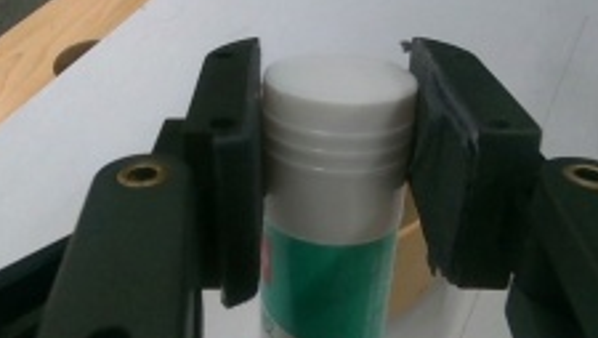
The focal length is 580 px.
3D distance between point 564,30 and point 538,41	24 millimetres
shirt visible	no
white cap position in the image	336,224
